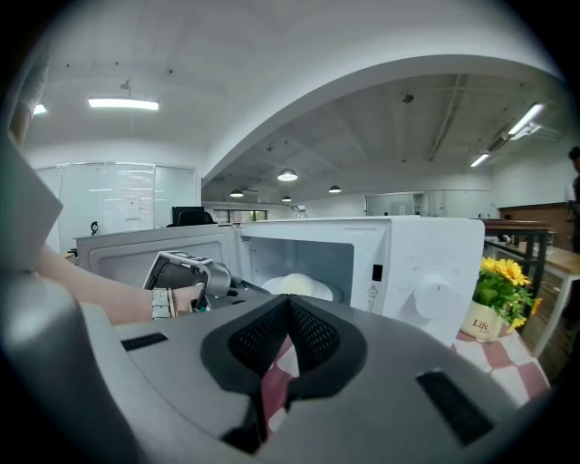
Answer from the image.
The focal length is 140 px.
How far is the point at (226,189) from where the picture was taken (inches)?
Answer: 180.7in.
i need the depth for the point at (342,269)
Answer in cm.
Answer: 43.5cm.
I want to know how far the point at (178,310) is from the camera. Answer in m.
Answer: 0.105m.
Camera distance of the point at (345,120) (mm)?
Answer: 2240mm.
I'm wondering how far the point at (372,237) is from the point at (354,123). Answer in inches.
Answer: 132.2in.
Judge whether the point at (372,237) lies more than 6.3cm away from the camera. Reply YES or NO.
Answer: YES.
